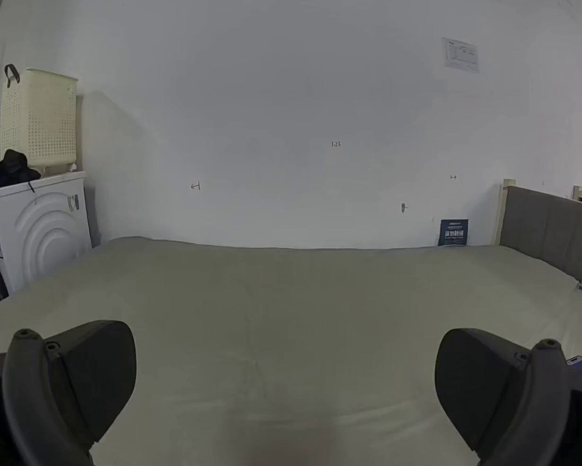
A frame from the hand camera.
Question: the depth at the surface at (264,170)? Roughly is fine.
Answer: Close to 116 centimeters.

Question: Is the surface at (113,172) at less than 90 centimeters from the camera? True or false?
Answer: false

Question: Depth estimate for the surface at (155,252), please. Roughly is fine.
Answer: The surface at (155,252) sits about 107 centimeters away.

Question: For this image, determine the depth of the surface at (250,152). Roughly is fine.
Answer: It's roughly 114 centimeters from the lens.

